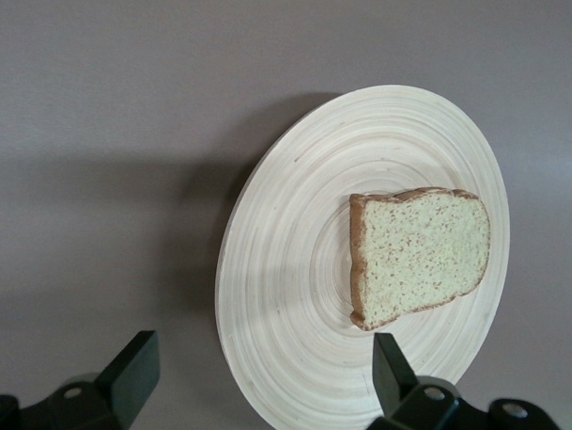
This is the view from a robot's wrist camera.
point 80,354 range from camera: 9.4 in
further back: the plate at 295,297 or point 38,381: the plate at 295,297
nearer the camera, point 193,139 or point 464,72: point 193,139
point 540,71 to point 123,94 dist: 18.1 in
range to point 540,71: 16.8 in
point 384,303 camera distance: 12.5 in
